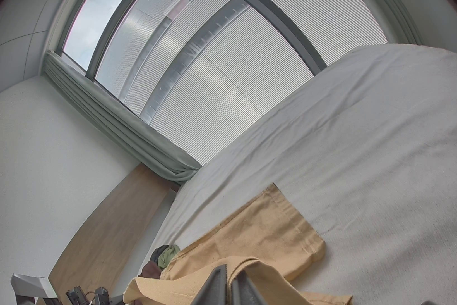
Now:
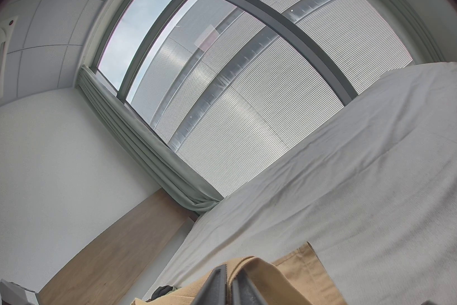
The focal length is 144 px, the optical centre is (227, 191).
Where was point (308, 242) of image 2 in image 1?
[274, 182]
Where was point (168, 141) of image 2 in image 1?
[139, 113]
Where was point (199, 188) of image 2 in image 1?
[178, 158]
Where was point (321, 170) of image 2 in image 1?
[286, 132]
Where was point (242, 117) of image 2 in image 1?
[215, 87]
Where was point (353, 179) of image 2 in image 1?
[309, 136]
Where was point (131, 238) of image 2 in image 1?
[119, 215]
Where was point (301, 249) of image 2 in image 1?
[268, 188]
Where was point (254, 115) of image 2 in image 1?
[227, 85]
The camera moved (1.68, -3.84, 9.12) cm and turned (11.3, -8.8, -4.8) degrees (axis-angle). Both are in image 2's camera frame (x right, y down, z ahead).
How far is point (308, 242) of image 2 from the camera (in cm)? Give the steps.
Match in image 1: (274, 182)
Lens distortion: too large to triangulate
Depth: about 25.5 cm
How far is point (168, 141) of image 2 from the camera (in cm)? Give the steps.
Match in image 1: (139, 113)
Lens distortion: too large to triangulate
Depth: about 130.4 cm
